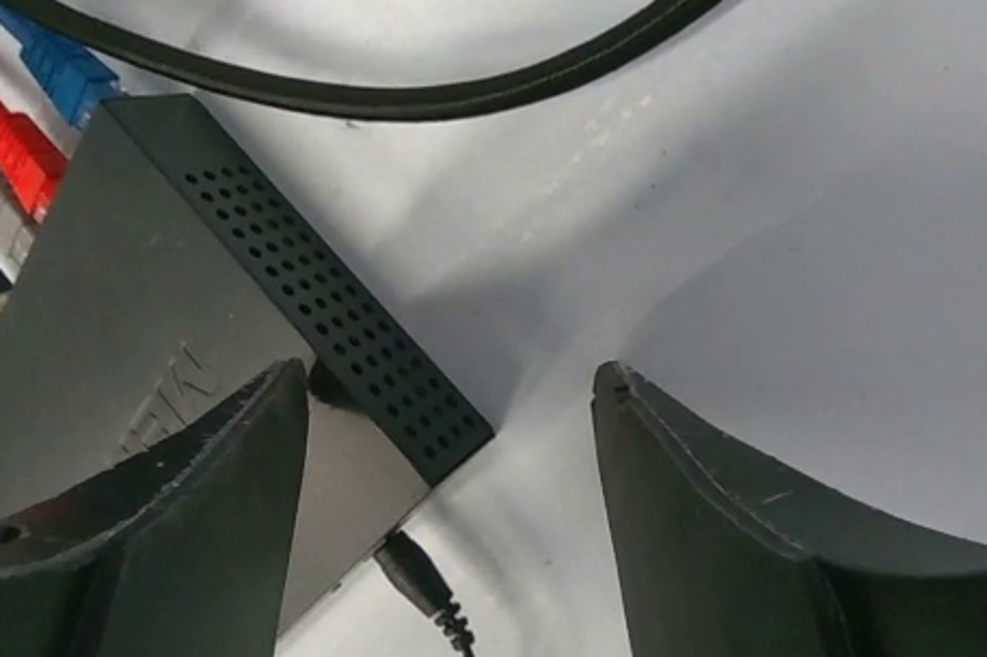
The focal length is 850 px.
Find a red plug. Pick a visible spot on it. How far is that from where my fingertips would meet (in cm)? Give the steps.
Where the fingertips would meet: at (448, 378), depth ~ 14.9 cm
Red plug: at (29, 158), depth ~ 19.7 cm
Ahead = object depth - fingertip depth = 19.7 - 14.9 = 4.8 cm
Right of the fingertips ~ -9.9 cm
Down from the fingertips ~ -4.6 cm
Straight-line distance = sqrt(ahead**2 + right**2 + down**2) = sqrt(4.8**2 + (-9.9)**2 + (-4.6)**2) = 11.9 cm
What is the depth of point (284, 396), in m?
0.13
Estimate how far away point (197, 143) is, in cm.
17.6
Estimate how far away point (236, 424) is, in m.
0.11
